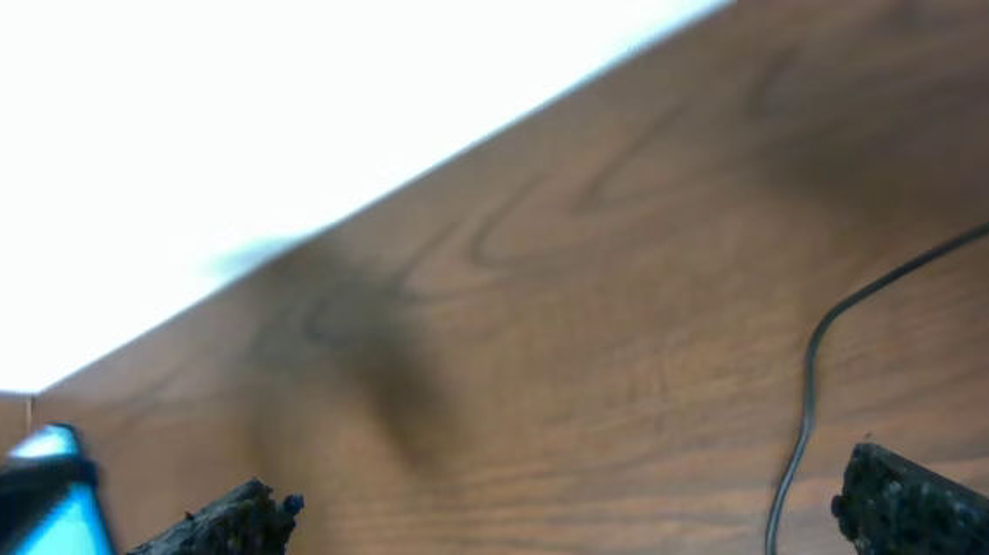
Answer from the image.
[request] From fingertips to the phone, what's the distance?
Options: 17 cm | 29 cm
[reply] 29 cm
